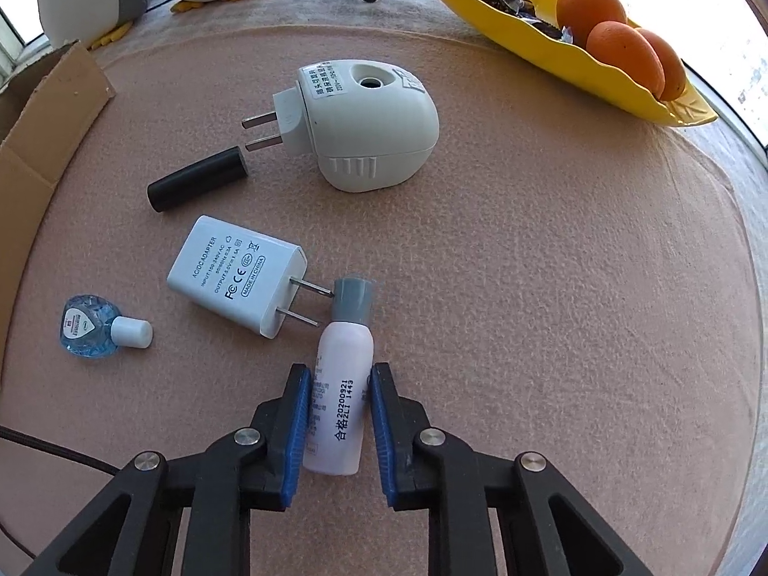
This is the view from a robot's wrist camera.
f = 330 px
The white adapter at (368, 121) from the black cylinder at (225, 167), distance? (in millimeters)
74
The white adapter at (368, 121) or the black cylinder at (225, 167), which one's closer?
white adapter
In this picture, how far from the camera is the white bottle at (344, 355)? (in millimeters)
111
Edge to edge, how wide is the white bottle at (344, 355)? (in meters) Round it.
0.02
